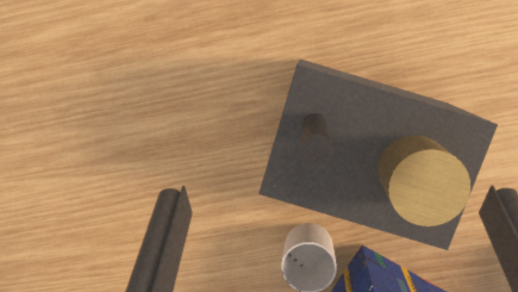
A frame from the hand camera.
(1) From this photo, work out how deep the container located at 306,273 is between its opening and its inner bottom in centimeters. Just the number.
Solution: 2.5
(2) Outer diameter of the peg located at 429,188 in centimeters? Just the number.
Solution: 3.3
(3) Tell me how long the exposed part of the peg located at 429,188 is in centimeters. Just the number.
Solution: 2.6
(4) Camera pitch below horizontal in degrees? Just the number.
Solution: 74
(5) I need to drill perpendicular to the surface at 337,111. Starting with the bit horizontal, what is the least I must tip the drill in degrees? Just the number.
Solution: 90
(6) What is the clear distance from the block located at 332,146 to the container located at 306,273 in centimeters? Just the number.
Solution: 3.6
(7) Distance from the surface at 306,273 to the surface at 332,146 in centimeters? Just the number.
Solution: 15.5
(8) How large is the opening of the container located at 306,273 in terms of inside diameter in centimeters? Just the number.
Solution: 3.2
